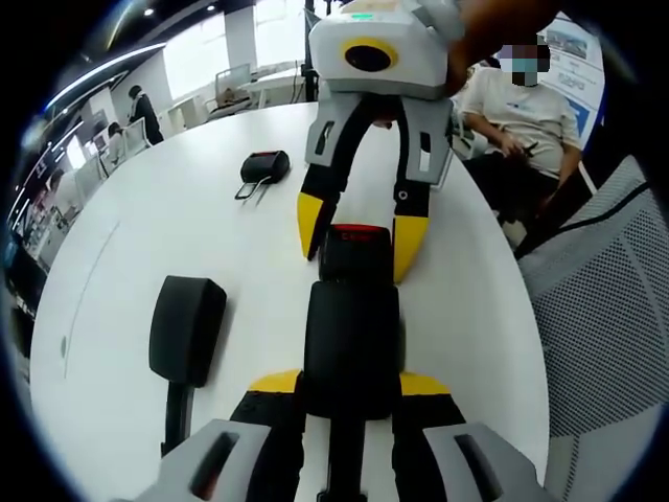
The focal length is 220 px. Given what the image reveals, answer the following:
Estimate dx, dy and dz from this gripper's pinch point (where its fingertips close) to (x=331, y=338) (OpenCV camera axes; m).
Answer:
(-0.010, -0.023, -0.006)

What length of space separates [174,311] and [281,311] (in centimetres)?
7.8

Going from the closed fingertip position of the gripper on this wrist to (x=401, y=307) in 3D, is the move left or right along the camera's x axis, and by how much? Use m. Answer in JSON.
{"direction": "right", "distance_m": 0.036}

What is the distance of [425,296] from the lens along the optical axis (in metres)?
0.153

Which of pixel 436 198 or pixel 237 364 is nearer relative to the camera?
pixel 237 364

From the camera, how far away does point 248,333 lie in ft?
0.452

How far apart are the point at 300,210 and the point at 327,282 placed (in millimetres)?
64

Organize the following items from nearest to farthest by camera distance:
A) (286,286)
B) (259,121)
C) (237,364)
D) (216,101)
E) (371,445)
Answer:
(371,445) → (237,364) → (286,286) → (259,121) → (216,101)

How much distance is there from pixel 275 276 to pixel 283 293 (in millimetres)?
17

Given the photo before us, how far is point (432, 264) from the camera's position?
16.9 centimetres

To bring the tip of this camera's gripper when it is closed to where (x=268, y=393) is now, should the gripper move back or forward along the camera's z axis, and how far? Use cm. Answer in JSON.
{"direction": "back", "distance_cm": 3.4}

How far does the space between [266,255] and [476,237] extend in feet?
0.639

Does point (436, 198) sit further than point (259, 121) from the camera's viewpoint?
No

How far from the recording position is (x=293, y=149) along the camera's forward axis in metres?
0.287

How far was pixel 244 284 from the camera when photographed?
6.27 inches

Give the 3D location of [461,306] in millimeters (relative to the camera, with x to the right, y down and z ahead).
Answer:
(88, 28, 147)

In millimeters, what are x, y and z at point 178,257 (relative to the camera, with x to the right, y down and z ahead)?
(-167, -11, 176)

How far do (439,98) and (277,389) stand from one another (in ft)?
0.622

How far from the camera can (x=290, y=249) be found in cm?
17.8

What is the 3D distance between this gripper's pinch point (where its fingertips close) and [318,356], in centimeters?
2.3

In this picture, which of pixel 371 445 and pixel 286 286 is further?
pixel 286 286

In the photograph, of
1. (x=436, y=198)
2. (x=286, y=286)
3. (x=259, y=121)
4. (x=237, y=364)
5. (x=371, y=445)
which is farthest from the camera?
(x=259, y=121)

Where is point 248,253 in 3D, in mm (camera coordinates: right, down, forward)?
(-83, -13, 177)

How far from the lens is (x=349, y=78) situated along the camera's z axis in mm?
102

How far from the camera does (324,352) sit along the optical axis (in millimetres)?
107

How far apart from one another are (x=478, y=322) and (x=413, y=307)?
0.053 metres

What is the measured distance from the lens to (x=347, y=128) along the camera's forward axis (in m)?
0.135
